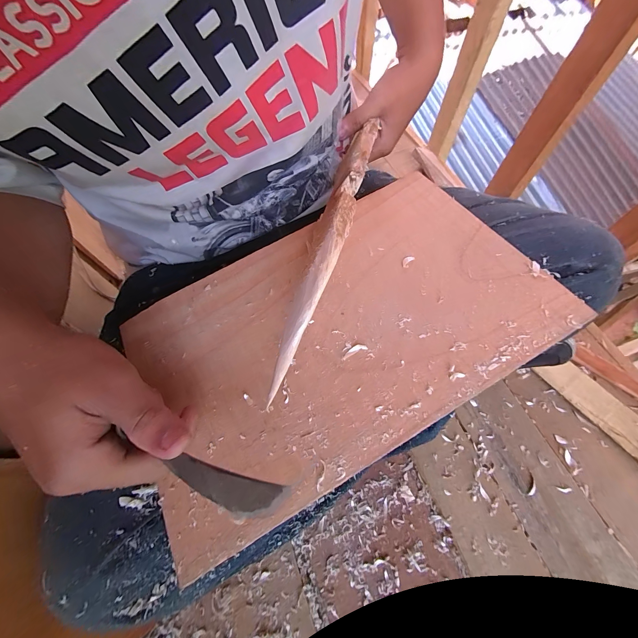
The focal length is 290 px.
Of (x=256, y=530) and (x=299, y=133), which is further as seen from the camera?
(x=299, y=133)

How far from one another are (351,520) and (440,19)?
1.832 ft

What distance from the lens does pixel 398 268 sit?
9.87 inches

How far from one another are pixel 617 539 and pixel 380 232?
458 millimetres

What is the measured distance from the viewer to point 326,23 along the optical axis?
0.19 metres

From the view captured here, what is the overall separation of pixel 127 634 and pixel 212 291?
33.0cm

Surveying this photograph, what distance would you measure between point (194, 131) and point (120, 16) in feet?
0.21

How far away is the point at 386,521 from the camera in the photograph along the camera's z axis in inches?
14.17

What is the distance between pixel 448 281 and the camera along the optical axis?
23.8cm

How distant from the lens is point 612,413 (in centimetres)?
39.1

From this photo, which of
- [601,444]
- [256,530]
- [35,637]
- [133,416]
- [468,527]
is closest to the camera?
[133,416]

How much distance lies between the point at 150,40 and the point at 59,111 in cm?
6.5

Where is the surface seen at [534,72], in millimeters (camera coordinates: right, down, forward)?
(1464, -1678, 1960)

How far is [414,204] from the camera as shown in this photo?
0.930 feet

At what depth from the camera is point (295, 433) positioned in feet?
0.65

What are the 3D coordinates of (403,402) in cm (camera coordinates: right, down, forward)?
(5.8, 5.8, 19.9)

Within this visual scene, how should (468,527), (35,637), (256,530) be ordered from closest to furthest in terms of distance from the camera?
(256,530), (35,637), (468,527)

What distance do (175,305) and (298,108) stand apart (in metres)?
0.19

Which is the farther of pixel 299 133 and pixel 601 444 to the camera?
pixel 601 444

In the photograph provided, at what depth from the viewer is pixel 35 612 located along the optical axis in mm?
215

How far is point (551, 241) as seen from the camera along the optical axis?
0.26 meters

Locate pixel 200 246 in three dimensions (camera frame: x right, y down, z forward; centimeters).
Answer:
(-12.2, -7.5, 29.8)
